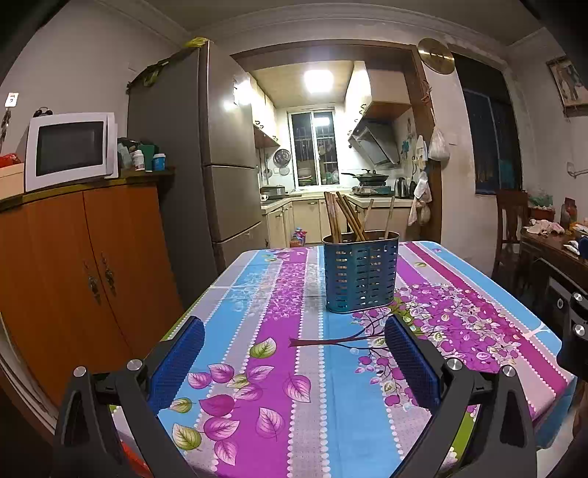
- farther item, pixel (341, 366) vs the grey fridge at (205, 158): grey fridge at (205, 158)
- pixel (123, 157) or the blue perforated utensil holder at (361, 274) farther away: pixel (123, 157)
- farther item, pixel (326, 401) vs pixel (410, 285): pixel (410, 285)
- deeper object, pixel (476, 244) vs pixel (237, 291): pixel (476, 244)
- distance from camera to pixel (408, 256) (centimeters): 67.3
